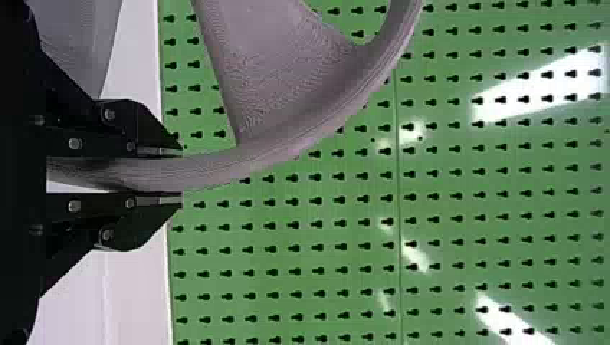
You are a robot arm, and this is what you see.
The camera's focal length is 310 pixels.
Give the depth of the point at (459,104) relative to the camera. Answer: 0.656 m
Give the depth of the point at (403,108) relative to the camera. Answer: 0.657 m
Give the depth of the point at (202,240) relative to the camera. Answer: 0.665 m
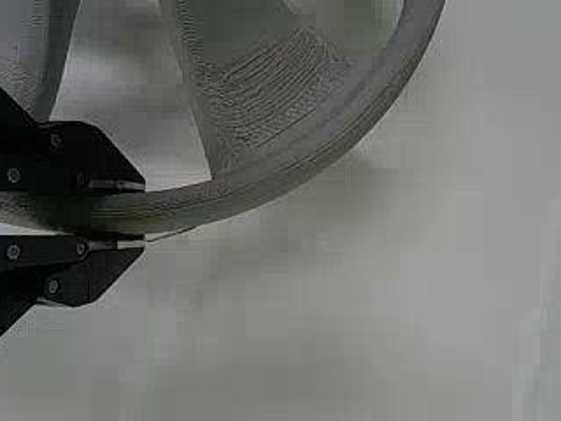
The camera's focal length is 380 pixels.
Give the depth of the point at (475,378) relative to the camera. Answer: 0.289 m
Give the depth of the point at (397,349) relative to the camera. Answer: 0.276 m
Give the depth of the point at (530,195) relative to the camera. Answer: 0.318 m
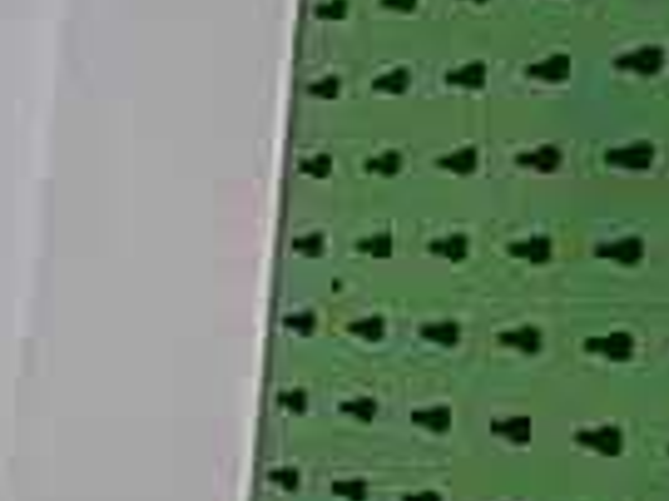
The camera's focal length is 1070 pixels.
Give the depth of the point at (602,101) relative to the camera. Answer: 0.601 m
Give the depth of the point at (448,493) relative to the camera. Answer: 0.613 m
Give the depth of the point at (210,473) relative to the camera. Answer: 0.654 m
